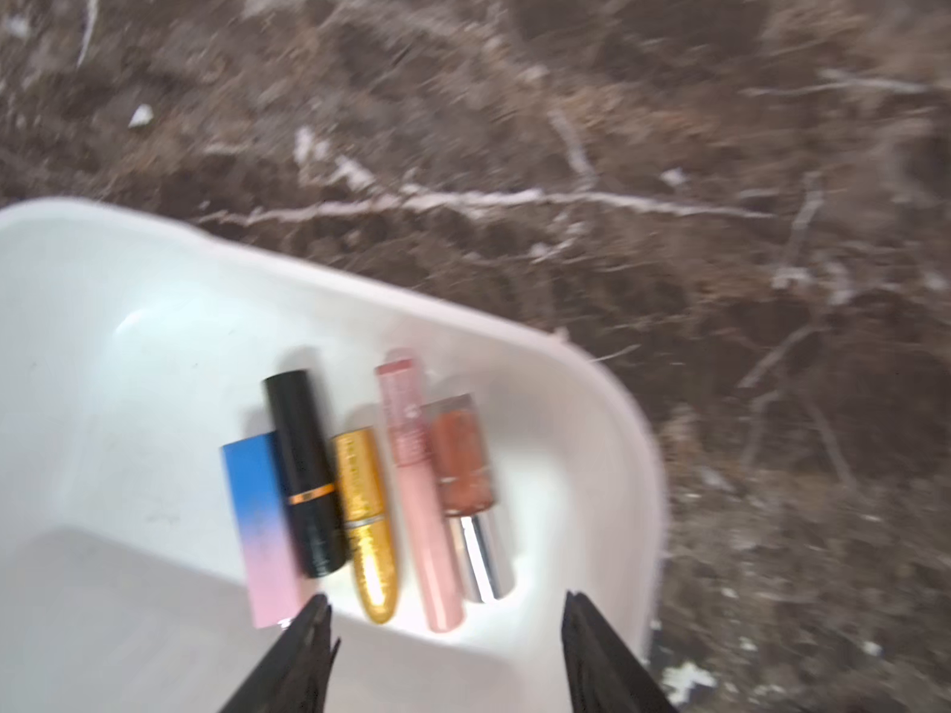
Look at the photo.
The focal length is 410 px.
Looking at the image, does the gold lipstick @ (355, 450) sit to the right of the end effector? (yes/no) No.
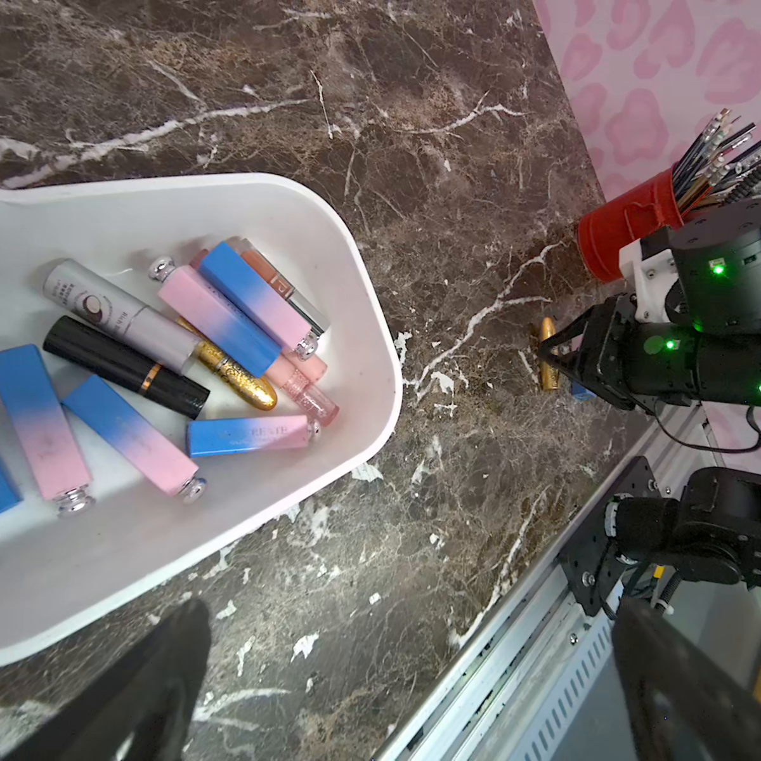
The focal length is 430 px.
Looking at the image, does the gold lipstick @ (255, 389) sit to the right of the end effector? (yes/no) No.
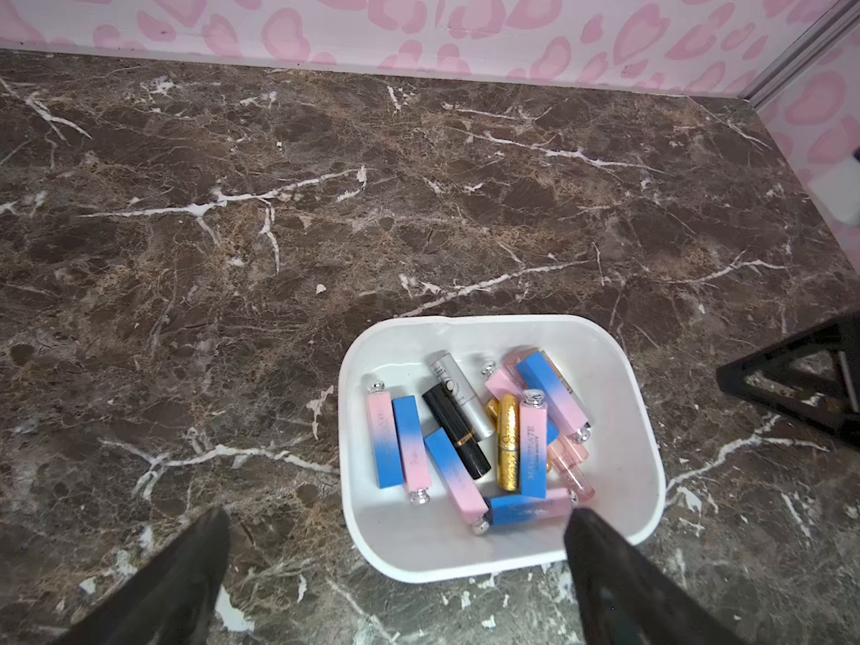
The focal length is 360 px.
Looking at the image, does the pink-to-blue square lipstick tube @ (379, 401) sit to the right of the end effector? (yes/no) No.
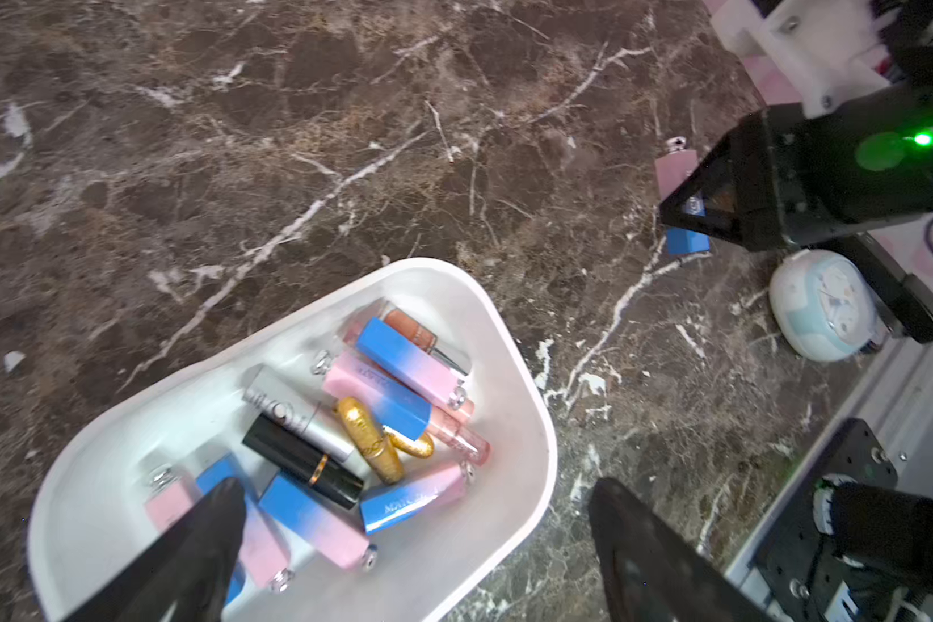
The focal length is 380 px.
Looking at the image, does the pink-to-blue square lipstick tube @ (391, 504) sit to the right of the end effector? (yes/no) No.
